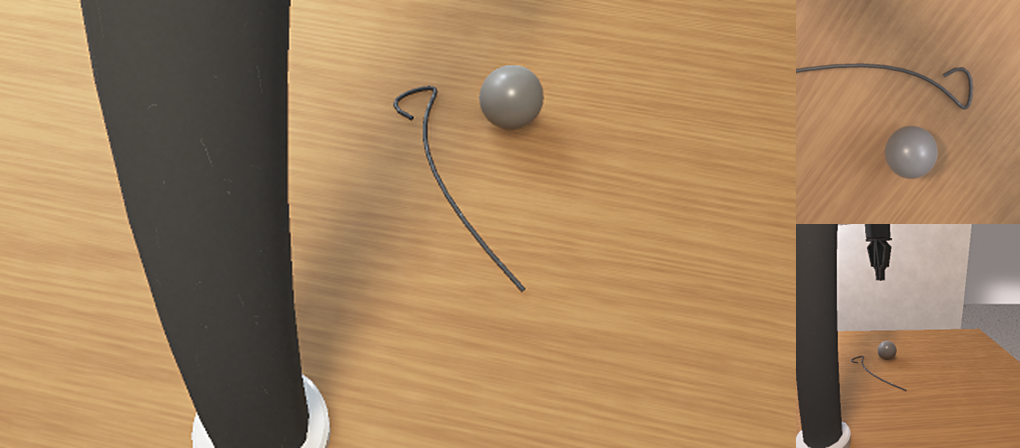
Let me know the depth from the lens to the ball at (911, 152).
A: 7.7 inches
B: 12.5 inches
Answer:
B
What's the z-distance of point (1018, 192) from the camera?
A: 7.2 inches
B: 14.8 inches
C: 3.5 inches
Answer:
B
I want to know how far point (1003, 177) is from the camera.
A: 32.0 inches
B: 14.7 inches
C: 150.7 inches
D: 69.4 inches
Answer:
B
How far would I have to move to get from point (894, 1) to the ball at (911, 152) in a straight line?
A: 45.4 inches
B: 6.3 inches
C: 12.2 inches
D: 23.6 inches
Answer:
B
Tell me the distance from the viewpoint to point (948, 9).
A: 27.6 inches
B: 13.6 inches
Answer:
B
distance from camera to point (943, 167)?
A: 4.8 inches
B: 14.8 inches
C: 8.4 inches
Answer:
B
